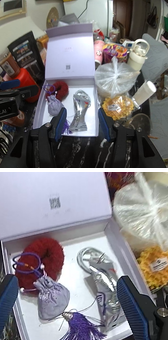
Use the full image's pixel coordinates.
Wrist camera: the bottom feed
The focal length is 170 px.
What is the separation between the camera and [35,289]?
10.62 inches

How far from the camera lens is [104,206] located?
1.078ft

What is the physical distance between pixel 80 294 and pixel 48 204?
17.4 cm

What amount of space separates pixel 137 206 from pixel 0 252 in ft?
0.942

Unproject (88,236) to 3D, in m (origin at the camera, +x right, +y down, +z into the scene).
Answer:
(0.011, -0.041, 0.372)

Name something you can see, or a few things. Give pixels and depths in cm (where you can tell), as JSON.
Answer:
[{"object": "purple cord", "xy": [27, 263]}, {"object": "purple tassel", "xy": [80, 331], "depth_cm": 28.7}, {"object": "red scrunchie", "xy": [51, 254], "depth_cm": 29.9}, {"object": "lilac box", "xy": [21, 325], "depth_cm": 24.3}, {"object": "pouch", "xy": [52, 299], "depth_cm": 26.1}]

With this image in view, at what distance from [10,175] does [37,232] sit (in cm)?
11.6

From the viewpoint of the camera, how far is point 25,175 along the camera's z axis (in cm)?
26.8

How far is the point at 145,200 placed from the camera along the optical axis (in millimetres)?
315

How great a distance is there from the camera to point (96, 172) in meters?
0.310

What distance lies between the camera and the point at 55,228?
0.305 m

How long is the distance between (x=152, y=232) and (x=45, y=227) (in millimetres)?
193

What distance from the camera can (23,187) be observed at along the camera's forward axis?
0.890ft

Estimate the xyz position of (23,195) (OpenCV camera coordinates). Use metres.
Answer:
(-0.103, -0.104, 0.274)

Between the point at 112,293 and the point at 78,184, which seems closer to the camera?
the point at 112,293

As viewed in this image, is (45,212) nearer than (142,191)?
Yes

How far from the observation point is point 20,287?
28.1cm

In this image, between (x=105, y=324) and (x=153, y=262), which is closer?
(x=105, y=324)
